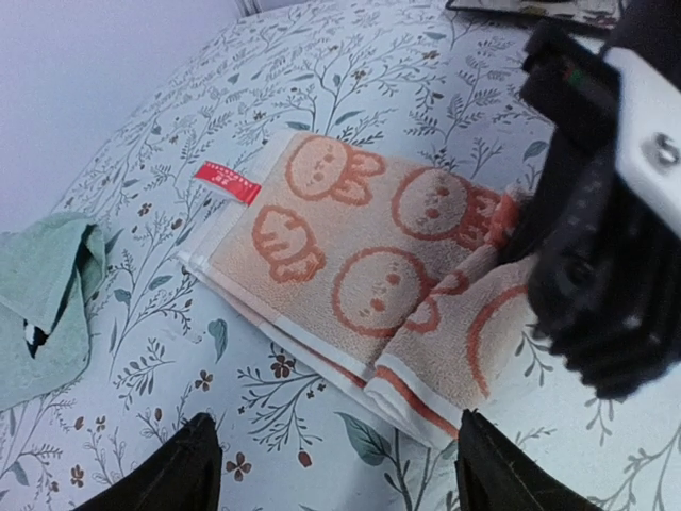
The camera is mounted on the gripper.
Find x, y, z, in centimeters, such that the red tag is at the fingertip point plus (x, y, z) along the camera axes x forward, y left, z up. (15.2, 8.6, 10.5)
